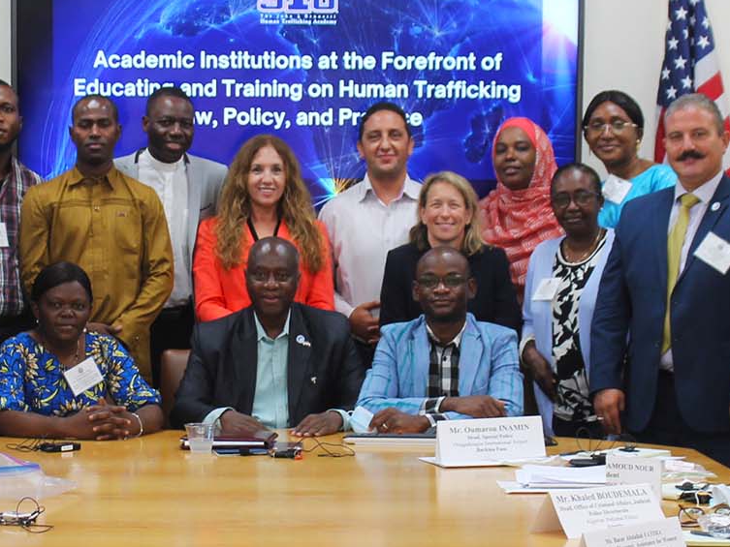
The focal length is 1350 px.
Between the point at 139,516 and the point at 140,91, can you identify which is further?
the point at 140,91

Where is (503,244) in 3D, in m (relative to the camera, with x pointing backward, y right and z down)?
(-5.72, 0.57, -0.12)

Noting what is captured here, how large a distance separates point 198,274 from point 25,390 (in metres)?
0.87

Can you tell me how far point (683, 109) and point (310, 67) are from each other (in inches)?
79.7

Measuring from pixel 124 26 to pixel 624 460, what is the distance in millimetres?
3661

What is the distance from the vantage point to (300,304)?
473cm

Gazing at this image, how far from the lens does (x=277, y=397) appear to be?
4644mm

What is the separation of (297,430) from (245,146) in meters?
1.33

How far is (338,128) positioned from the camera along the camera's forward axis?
6.30 m

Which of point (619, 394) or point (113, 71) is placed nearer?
point (619, 394)

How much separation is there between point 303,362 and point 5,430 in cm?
103

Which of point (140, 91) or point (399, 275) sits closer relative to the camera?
point (399, 275)

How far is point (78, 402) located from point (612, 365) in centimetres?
186

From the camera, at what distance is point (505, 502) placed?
131 inches

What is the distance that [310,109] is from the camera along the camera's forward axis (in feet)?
20.6

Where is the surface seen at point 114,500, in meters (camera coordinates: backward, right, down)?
(-3.28, -0.61, 0.55)

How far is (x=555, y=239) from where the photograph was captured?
5.24m

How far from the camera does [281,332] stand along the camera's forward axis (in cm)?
465

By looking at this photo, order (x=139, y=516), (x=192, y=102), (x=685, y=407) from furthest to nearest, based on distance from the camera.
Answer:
(x=192, y=102) > (x=685, y=407) > (x=139, y=516)

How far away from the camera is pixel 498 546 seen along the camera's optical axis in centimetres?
286

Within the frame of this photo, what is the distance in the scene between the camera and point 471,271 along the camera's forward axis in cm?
499

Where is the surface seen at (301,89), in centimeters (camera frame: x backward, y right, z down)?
(-627, -30, -85)

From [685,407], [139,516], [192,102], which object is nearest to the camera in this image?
[139,516]
